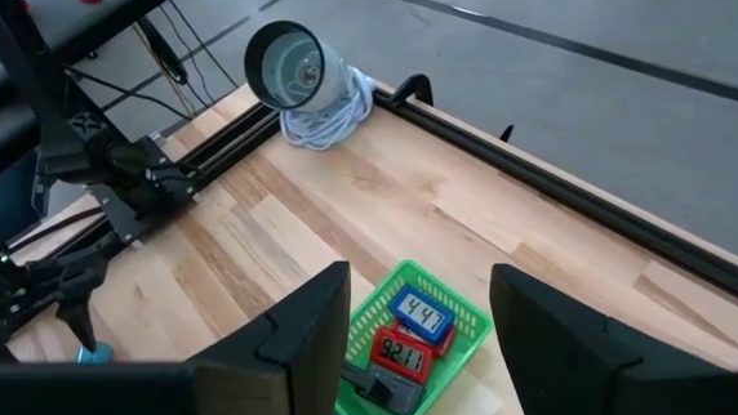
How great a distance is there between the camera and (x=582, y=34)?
82.46 inches

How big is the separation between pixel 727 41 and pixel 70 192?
2.769 metres

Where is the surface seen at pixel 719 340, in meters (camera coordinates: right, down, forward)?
(0.327, 0.124, 0.376)

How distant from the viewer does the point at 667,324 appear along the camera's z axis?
39.5cm

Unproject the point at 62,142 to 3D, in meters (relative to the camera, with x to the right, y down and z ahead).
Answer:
(-0.372, -0.079, 0.520)

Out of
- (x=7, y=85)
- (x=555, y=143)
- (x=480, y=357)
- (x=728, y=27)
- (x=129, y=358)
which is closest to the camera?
(x=480, y=357)

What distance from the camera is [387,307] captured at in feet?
1.453

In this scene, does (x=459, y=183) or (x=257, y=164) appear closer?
(x=459, y=183)

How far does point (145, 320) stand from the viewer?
1.795 feet

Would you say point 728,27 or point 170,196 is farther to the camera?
point 728,27

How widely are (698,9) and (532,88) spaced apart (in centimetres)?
96.1

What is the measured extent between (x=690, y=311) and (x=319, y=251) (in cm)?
41.0

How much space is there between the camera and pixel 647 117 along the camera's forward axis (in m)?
1.673

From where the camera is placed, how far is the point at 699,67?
1770 millimetres

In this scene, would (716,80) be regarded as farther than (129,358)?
Yes

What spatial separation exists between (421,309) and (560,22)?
228.4cm

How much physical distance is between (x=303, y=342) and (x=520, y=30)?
251.5 cm

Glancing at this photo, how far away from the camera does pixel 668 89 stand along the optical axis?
5.695ft

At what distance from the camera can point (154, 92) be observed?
250.7 cm

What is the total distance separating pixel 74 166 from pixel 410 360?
469mm

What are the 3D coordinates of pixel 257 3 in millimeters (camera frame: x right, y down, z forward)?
(-829, -1524, 3151)

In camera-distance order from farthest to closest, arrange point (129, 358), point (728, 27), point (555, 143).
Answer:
1. point (728, 27)
2. point (555, 143)
3. point (129, 358)

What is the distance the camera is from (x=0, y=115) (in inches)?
33.36
